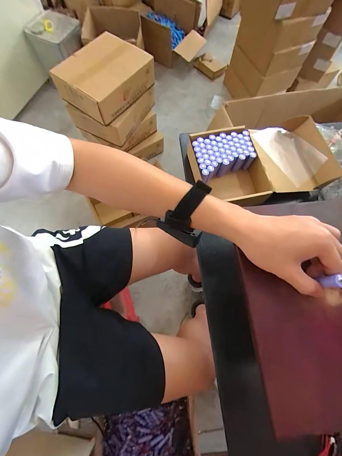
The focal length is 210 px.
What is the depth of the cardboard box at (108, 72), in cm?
88.8
